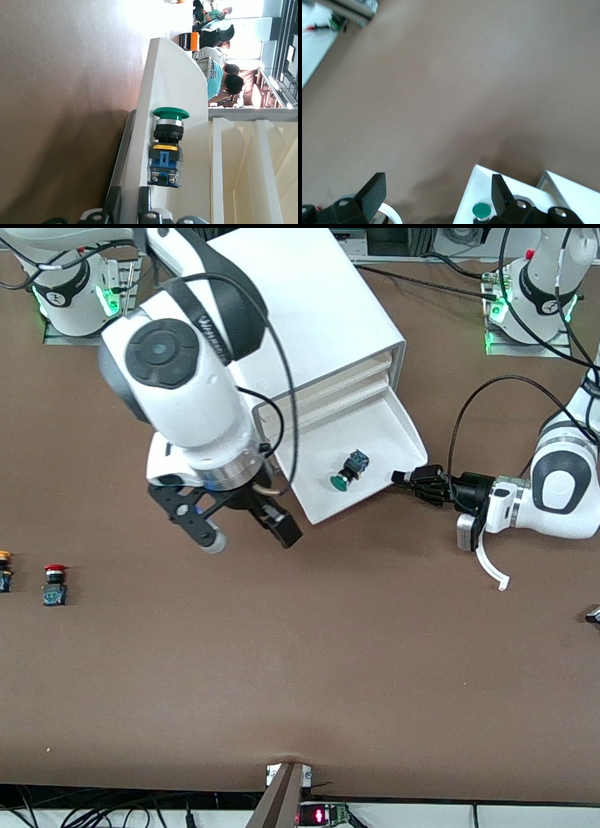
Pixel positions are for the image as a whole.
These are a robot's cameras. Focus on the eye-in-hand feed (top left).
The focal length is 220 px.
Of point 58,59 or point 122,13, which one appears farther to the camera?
point 122,13

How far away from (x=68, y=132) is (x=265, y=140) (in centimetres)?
27.5

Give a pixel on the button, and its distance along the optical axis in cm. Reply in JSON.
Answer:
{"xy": [166, 154], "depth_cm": 20.1}

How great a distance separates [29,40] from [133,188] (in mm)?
142

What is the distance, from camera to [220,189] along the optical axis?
295mm

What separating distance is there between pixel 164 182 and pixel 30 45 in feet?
0.523

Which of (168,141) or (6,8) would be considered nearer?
(6,8)

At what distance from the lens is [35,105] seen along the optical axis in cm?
18.6

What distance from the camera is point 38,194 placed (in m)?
0.192

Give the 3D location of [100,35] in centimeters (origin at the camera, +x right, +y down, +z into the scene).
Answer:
(-6.3, -10.0, 28.9)

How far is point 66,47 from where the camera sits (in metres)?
0.222

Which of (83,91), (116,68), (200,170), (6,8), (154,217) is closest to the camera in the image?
(154,217)

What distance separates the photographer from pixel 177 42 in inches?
36.08

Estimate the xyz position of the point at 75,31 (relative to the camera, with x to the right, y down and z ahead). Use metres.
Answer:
(-0.078, -0.086, 0.237)

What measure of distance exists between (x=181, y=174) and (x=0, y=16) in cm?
19.1

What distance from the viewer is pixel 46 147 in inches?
7.89

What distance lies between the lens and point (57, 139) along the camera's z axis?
0.215m

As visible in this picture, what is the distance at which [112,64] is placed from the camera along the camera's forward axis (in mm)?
328
